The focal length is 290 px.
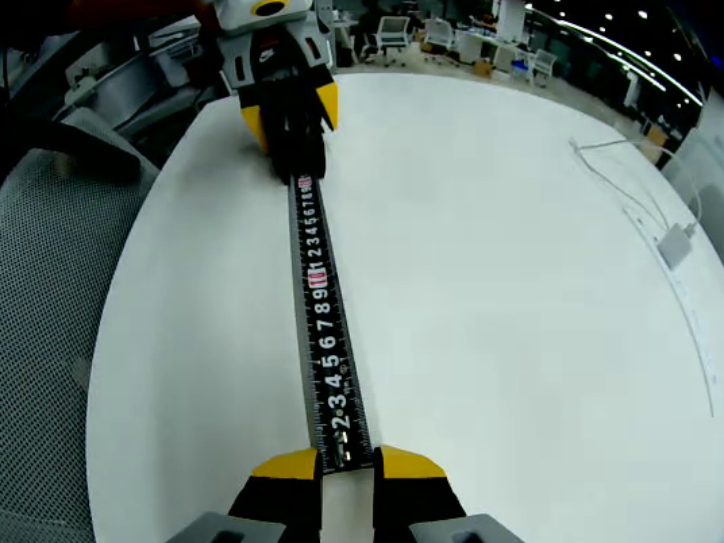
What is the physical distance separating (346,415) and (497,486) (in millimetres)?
86

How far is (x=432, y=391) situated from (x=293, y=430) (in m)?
0.07

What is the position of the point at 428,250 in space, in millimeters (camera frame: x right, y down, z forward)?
(42, -14, 179)

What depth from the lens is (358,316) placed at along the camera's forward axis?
0.15 m

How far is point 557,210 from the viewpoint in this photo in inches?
8.22

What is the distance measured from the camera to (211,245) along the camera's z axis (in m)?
0.19

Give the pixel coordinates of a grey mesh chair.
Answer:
(15,330)

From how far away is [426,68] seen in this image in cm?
265.7

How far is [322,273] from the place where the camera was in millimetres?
164

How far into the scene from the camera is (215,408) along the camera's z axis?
0.402 ft

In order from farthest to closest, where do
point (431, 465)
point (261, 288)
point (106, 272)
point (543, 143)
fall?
point (543, 143) → point (106, 272) → point (261, 288) → point (431, 465)

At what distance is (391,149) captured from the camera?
24.8 cm

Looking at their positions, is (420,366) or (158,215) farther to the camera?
(158,215)

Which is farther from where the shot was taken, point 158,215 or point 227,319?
point 158,215

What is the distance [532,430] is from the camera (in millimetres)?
113

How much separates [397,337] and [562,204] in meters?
0.21

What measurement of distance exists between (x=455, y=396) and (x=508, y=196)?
17.1cm

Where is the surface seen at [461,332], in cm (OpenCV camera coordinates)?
(5.4, 3.2, 14.6)
